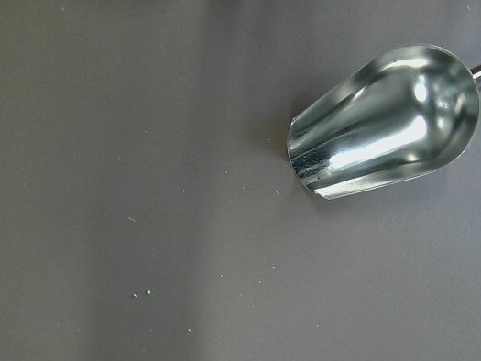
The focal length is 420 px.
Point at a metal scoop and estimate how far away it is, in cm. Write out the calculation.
Pixel: (399, 119)
Edge pixels: (415, 45), (466, 146)
Span in pixels = √((466 − 415)² + (146 − 45)²) = 113 px
Actual span ≈ 8.8 cm
Distance from the camera = focal length × actual span ÷ span in pixels = 420 × 8.8 ÷ 113 = 32.7 cm
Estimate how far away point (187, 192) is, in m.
0.345
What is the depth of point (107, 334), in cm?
34.1
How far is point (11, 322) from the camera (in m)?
0.335
